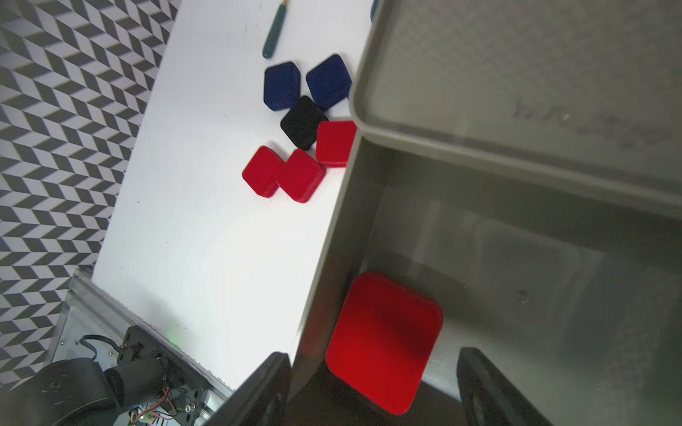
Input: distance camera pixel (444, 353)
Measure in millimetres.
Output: 138 millimetres
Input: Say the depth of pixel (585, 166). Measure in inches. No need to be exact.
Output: 3 inches
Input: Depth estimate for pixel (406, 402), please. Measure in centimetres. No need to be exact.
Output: 12 centimetres
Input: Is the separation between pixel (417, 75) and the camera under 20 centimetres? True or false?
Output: true
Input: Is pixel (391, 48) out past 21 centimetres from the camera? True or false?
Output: false
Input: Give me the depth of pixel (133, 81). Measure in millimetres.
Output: 453 millimetres
